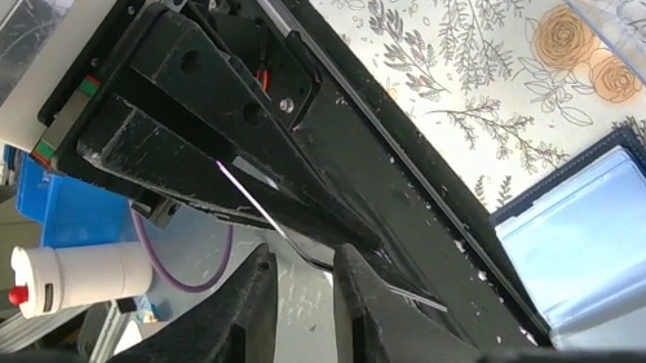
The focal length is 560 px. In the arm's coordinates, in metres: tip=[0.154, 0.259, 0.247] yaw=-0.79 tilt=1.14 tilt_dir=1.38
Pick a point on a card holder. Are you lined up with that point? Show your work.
Card holder: at (631, 284)
Spot straight below the gripper: (644, 210)
Error right in the image ≈ -0.008 m
Error up in the image ≈ -0.042 m
Image right, in the arm's axes = (cos(yaw), sin(yaw)) = (cos(-0.79), sin(-0.79)) = (0.704, -0.710)
Image up, in the arm's axes = (-sin(yaw), cos(yaw)) = (0.710, 0.704)
Move = error right * image right + error up * image up = -0.008 * (0.704, -0.710) + (-0.042) * (0.710, 0.704) = (-0.035, -0.024) m
Target = tip + move = (0.154, 0.259) + (-0.035, -0.024) = (0.119, 0.235) m
Length of the move = sqrt((-0.035)^2 + (-0.024)^2) = 0.042 m
Lined up (within 0.02 m)? 0.042 >= 0.02, so no
